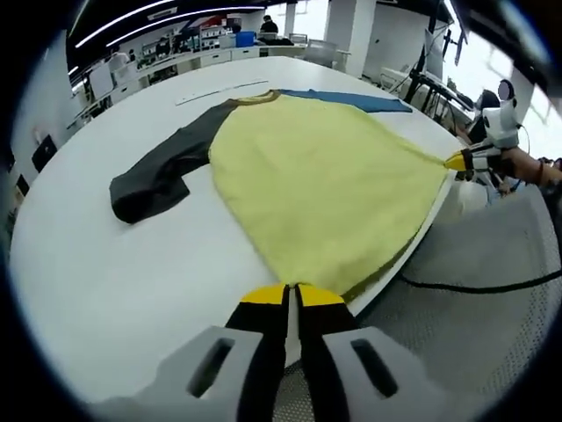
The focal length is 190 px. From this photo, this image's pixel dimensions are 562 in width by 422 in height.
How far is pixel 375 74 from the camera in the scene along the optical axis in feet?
11.906

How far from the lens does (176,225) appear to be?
0.177 metres

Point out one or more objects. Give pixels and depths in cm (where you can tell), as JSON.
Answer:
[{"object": "black cable", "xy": [475, 289]}, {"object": "thin pale strip", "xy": [219, 90], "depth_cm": 42.8}, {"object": "white table", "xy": [105, 264]}]

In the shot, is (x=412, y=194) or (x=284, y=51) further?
(x=284, y=51)

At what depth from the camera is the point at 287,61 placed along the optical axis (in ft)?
2.493

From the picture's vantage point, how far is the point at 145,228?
0.170 meters

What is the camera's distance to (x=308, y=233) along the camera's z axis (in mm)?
174

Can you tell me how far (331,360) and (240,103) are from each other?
431 mm

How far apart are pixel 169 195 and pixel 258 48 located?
2.622 meters

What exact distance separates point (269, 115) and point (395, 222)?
0.913 feet

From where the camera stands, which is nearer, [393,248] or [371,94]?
[393,248]

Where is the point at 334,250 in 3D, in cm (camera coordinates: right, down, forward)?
(4.1, 3.9, 16.2)

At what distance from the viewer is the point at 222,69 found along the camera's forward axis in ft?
2.071

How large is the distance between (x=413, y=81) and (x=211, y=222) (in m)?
1.061

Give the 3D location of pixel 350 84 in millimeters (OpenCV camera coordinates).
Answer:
(227, -448, 549)

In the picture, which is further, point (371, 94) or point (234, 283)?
point (371, 94)

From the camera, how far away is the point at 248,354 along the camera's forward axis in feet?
0.158

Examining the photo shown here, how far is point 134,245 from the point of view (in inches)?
6.11
